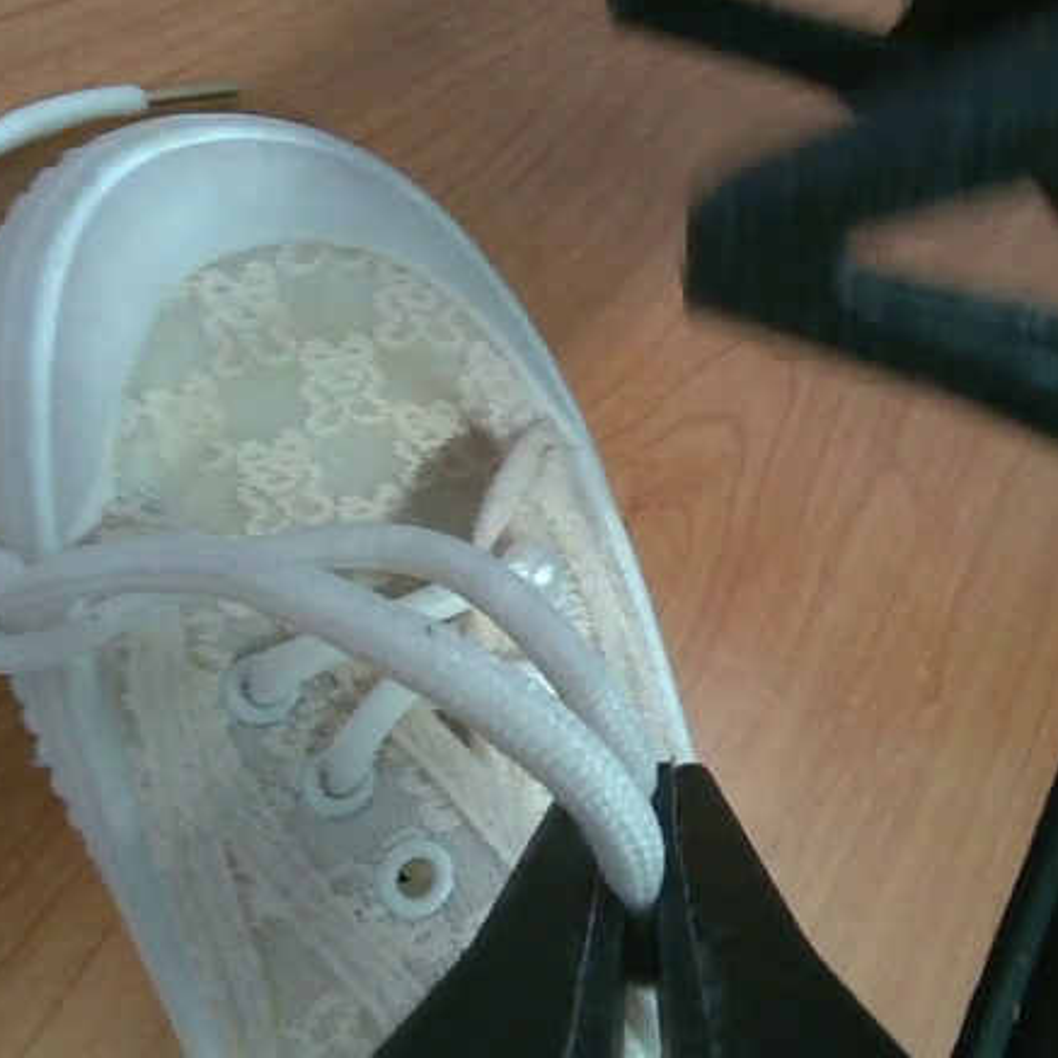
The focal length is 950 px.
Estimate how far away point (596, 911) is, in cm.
7.0
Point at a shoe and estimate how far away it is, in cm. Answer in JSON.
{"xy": [410, 495], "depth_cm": 15.6}
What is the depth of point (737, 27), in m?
0.156
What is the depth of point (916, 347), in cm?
9.9
